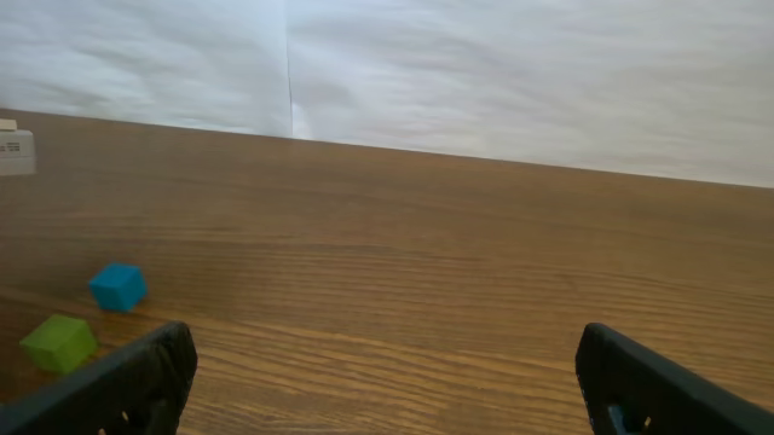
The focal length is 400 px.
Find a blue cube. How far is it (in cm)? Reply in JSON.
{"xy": [116, 286], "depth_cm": 31.3}
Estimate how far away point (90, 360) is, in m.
0.28
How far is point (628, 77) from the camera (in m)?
0.53
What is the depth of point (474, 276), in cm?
38.5
